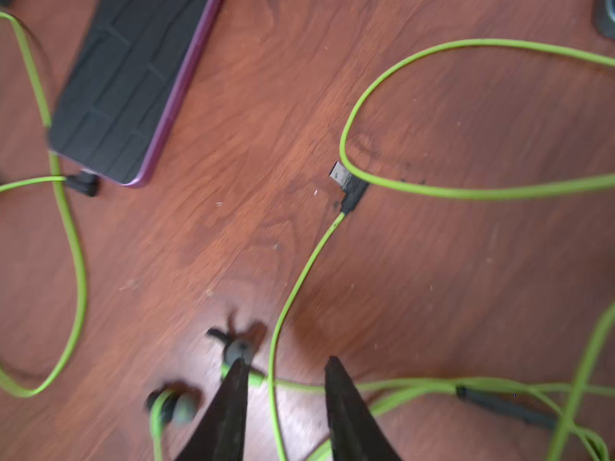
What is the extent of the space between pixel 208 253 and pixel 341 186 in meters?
0.074

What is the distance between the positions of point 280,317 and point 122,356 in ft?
0.283

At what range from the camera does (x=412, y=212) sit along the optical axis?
12.5cm

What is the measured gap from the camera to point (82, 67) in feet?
0.441

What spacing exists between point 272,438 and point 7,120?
8.98 inches

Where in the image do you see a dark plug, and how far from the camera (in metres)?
[85, 184], 0.132 metres

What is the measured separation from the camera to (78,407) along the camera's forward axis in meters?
0.128

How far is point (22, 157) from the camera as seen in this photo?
141mm

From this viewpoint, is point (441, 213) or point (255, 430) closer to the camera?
point (255, 430)

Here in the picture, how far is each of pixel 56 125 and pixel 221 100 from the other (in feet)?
0.310

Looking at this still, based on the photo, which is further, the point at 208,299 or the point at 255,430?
the point at 208,299

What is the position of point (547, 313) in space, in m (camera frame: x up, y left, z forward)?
(-0.033, -0.101, 0.118)

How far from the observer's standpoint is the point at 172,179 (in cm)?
13.4

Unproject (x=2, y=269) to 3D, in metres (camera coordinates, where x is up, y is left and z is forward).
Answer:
(-0.021, 0.176, 0.136)

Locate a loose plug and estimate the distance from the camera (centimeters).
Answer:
(349, 187), 12.5 centimeters

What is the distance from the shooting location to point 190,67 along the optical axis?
0.134 meters

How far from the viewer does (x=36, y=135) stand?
0.141 m

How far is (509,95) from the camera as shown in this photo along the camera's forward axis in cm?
12.6
